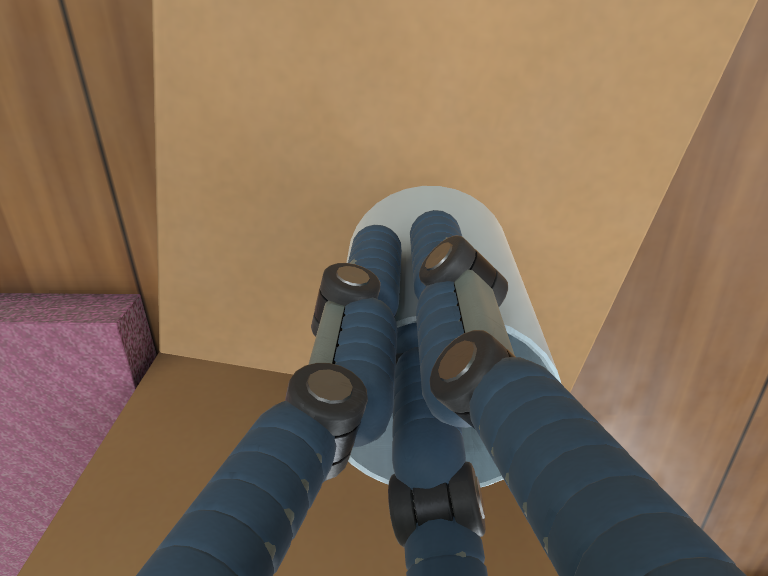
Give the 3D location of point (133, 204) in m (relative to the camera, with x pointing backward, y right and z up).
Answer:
(-0.547, -0.253, 0.084)

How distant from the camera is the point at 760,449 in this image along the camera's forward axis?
2.274ft

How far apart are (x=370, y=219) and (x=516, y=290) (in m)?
0.075

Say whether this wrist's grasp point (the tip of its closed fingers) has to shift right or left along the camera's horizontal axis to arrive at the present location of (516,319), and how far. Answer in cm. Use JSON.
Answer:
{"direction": "right", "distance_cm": 2.9}

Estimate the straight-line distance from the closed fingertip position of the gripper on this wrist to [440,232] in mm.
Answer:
19

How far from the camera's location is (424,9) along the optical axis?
0.842 feet

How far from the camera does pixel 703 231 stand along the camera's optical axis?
54.5cm

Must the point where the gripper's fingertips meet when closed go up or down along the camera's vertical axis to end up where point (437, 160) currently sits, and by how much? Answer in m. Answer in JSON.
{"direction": "up", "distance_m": 0.063}

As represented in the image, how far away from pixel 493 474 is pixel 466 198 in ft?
0.354

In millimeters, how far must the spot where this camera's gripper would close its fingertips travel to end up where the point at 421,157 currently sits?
142

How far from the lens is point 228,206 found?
309 mm

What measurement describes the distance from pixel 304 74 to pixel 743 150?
1.445ft

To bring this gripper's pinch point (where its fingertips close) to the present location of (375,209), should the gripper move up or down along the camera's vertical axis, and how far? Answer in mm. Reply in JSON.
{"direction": "up", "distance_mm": 27}

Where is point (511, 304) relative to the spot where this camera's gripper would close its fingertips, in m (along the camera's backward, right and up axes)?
(0.008, 0.029, -0.011)

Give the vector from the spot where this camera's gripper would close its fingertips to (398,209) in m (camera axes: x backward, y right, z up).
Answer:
(-0.045, -0.002, 0.025)

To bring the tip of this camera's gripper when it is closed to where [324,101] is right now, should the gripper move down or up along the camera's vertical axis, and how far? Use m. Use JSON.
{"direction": "up", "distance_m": 0.090}

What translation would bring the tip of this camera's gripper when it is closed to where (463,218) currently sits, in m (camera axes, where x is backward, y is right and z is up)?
(-0.035, 0.021, 0.020)

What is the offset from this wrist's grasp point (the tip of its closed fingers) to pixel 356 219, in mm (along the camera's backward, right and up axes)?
(-144, -24, 34)

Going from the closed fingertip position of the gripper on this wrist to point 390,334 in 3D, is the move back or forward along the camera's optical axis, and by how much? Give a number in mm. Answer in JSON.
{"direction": "back", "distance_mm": 43}

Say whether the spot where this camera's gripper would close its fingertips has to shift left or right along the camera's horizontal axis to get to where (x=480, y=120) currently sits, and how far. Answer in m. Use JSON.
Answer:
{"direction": "right", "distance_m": 0.042}
